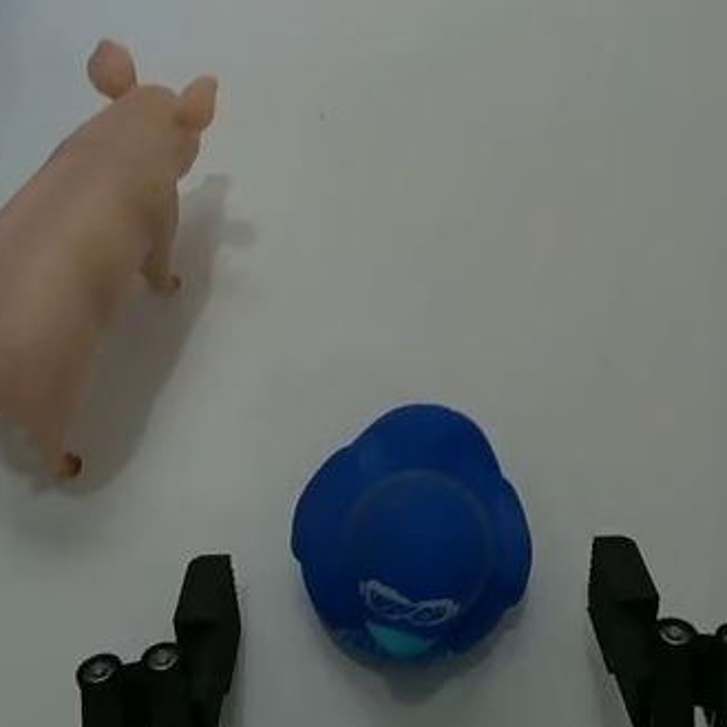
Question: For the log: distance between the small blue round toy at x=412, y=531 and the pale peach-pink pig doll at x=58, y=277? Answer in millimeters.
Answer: Around 80 millimeters.

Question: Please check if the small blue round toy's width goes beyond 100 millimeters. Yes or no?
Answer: No.

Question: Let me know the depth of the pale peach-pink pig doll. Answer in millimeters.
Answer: Around 162 millimeters.

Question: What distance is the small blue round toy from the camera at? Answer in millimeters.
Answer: Around 150 millimeters.

